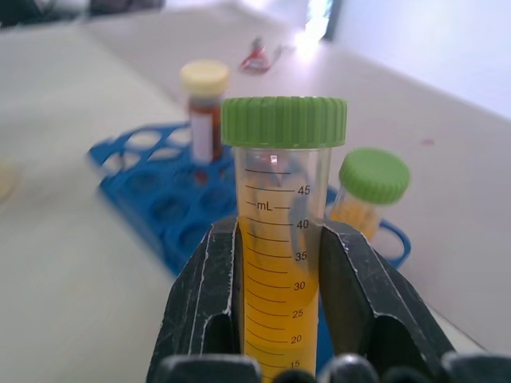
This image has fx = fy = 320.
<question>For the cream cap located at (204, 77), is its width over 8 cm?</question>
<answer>no</answer>
